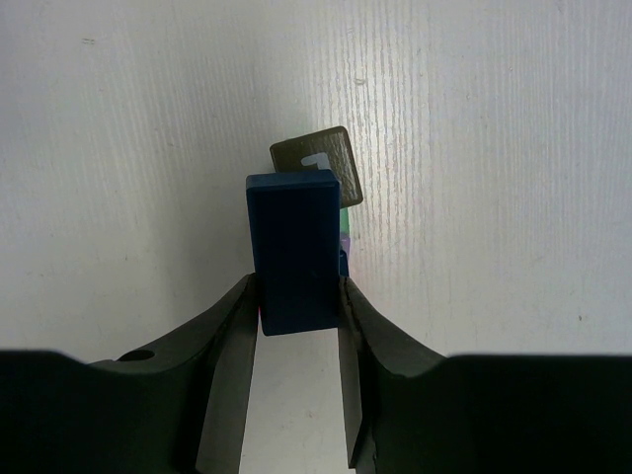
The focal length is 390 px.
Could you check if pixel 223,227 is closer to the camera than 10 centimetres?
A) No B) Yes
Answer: A
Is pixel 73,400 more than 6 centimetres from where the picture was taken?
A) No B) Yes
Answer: A
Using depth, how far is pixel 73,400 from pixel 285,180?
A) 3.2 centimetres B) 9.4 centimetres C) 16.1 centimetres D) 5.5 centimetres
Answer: B
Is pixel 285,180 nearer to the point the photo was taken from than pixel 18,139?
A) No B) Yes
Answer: B
